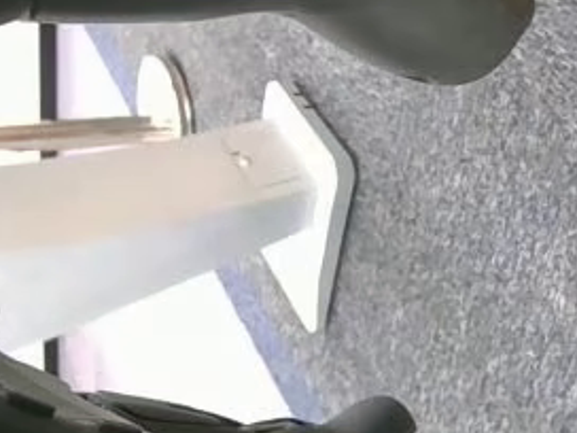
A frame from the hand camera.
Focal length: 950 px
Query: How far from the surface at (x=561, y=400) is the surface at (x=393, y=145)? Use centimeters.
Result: 49.8 cm
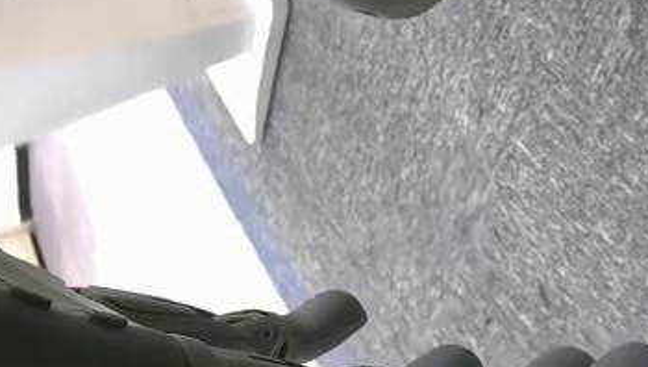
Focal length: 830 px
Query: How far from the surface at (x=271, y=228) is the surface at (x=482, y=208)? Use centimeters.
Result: 78.4 cm
